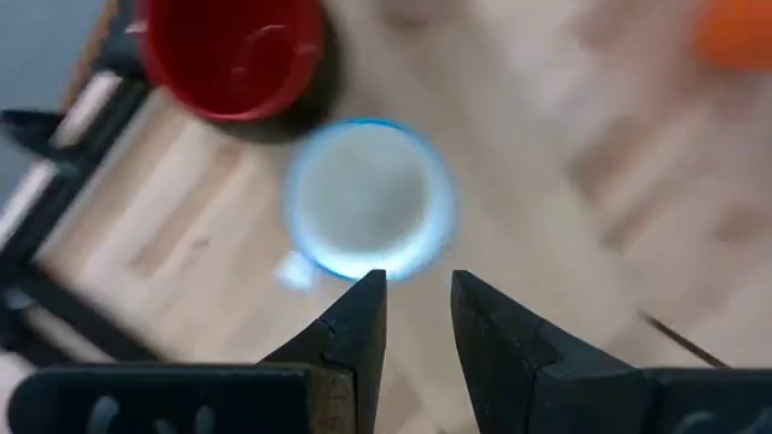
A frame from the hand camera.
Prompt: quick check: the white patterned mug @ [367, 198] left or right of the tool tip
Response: The side of the gripper that the white patterned mug @ [367, 198] is on is the left.

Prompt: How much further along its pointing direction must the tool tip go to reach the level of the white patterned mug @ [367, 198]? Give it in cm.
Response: Ignoring sideways offset, the white patterned mug @ [367, 198] is ahead of the fingertips along the tool axis by 9.4 centimeters.

